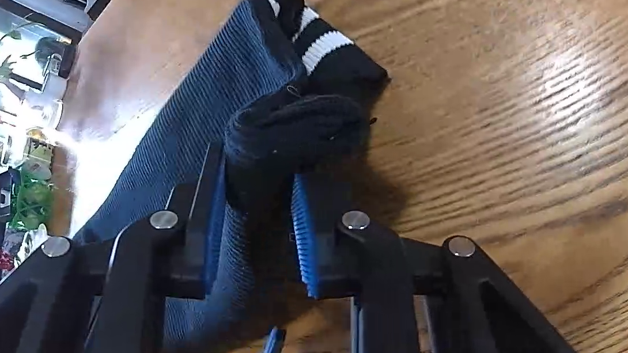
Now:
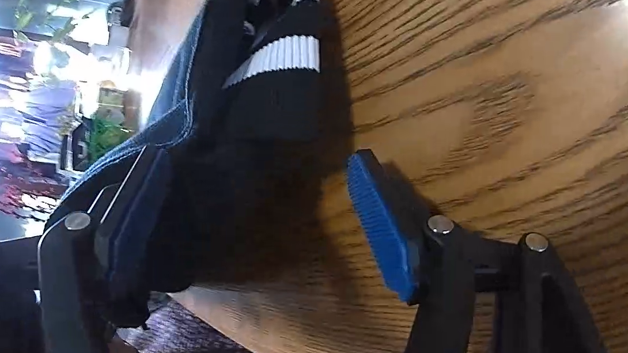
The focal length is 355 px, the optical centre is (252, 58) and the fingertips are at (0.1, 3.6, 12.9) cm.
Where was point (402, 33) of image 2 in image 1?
[428, 215]
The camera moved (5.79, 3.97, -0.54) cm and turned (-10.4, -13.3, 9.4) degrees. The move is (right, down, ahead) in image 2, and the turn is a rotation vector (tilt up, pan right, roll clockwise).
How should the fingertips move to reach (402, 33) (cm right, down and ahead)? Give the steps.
In image 1: (428, 215)
Lens distortion: too large to triangulate
Estimated depth ≈ 12.2 cm
Right of the camera ≈ 5.5 cm
Down from the camera ≈ -0.9 cm
From the fingertips = (right, down, depth) − fingertips = (5.5, -0.9, 12.2) − (0.1, 3.6, 12.9) = (5.4, -4.5, -0.7) cm
Between the fingers? no
